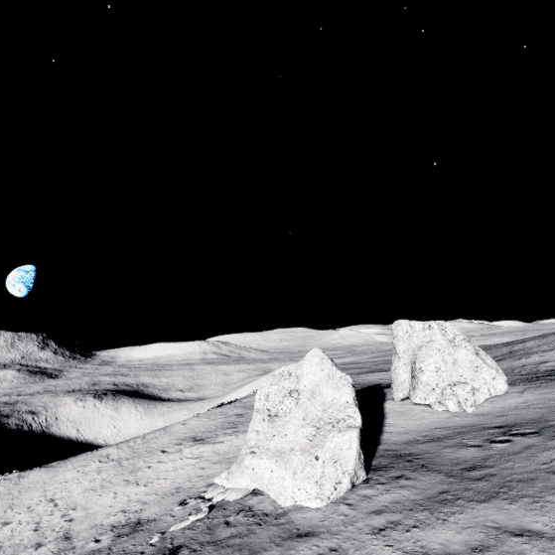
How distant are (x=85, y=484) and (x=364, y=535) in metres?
31.2

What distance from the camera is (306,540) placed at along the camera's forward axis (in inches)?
371

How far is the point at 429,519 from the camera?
882cm

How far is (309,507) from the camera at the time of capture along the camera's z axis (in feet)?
37.7

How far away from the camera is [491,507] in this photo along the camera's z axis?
8.57 metres

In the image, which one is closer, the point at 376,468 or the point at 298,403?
the point at 376,468

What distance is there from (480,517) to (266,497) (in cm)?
868

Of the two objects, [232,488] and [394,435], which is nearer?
[232,488]

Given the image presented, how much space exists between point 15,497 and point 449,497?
39.9m

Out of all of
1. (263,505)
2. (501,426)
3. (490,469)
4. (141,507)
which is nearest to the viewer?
(490,469)

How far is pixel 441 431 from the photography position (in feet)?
52.8

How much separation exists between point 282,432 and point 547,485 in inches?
375

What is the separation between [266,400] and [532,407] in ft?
46.2

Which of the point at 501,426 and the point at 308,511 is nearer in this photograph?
the point at 308,511

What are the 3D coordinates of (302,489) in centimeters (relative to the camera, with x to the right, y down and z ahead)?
(96, 822, 1169)

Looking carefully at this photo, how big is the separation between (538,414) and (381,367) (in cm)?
5451

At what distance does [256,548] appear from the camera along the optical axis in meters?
9.84

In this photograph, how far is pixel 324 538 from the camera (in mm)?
9270

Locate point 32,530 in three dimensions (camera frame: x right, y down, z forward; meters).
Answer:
(-17.77, 18.56, 22.34)

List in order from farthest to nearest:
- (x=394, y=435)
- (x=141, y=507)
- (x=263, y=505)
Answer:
(x=141, y=507), (x=394, y=435), (x=263, y=505)

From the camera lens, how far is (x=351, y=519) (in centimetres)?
990

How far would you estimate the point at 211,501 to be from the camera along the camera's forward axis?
15.3 meters

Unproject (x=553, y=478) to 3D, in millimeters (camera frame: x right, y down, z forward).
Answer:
(8410, 6185, 9221)
